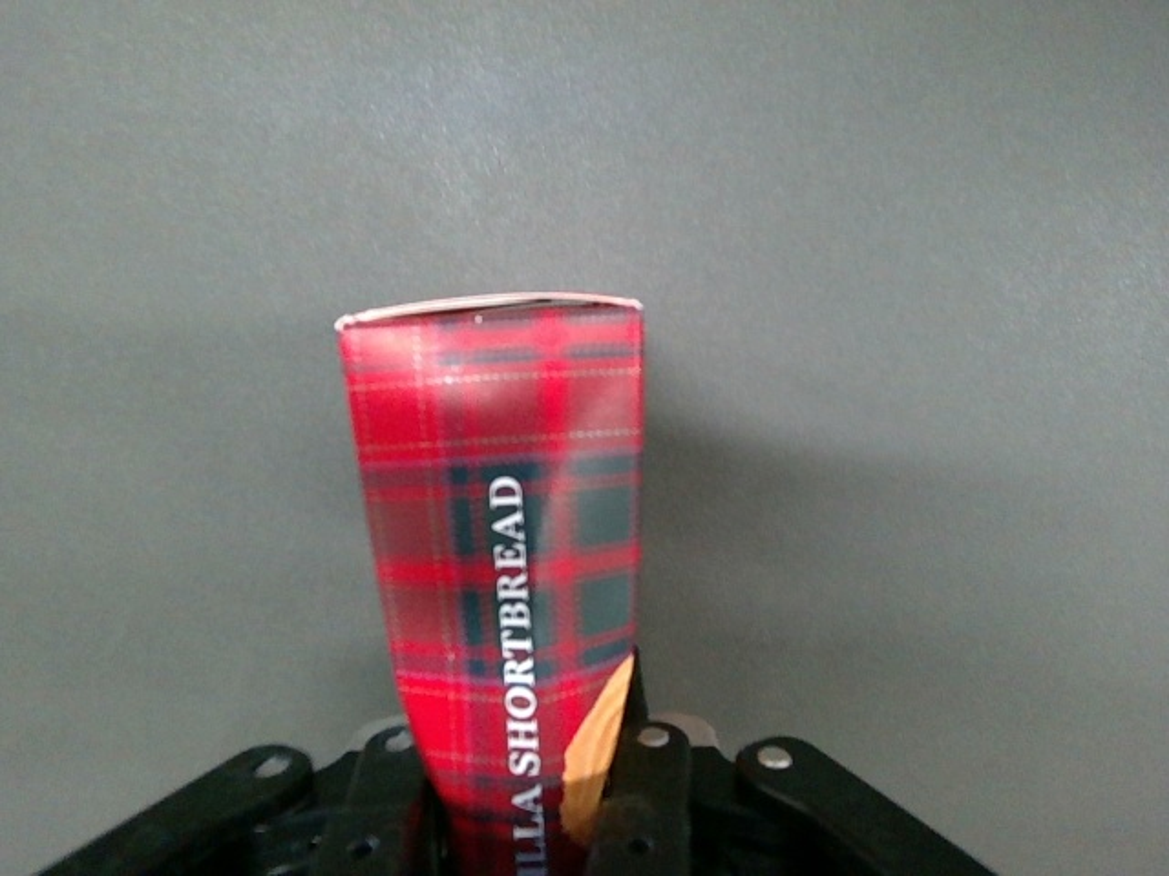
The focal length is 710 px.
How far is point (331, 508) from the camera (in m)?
0.203
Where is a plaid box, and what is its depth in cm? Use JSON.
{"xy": [497, 402], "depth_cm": 9.8}
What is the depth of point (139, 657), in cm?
20.9
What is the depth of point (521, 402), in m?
0.098
